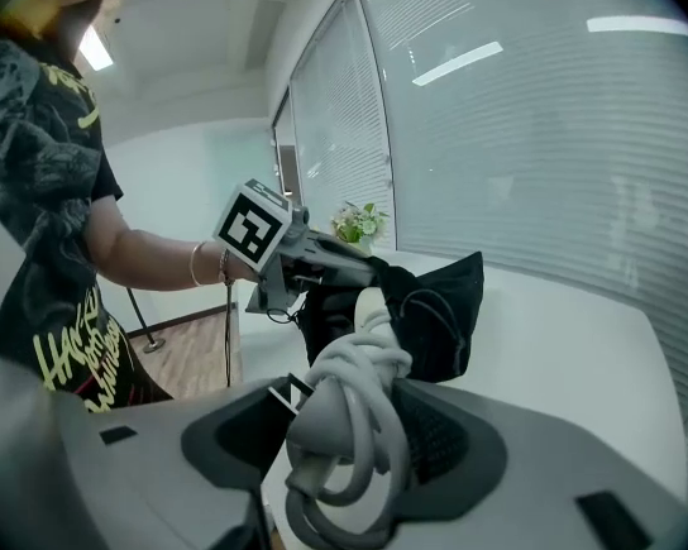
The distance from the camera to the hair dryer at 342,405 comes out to 89mm.
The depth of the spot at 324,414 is 86mm.
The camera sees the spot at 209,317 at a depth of 2120mm.
